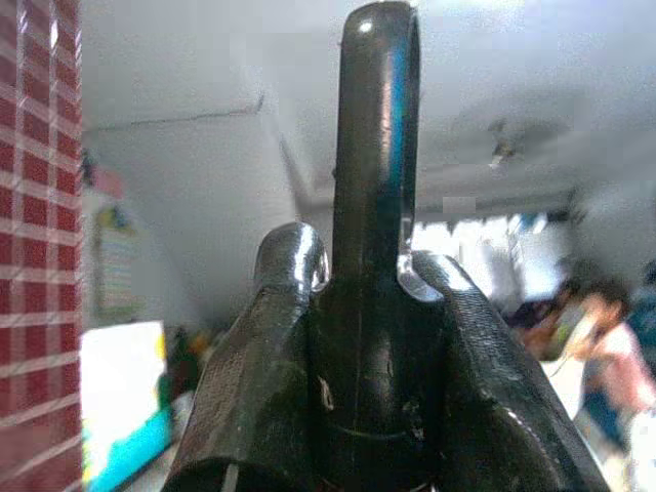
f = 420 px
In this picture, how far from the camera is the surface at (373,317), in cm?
The depth is 6.0 centimeters.
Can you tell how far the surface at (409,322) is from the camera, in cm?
I'd estimate 6.1 centimeters.
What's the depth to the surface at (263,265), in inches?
3.3 inches from the camera.
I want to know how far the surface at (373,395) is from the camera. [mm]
61 millimeters or so.
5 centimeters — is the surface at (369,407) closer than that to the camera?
Nope
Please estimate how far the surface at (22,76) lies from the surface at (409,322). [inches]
Approximately 21.3 inches.
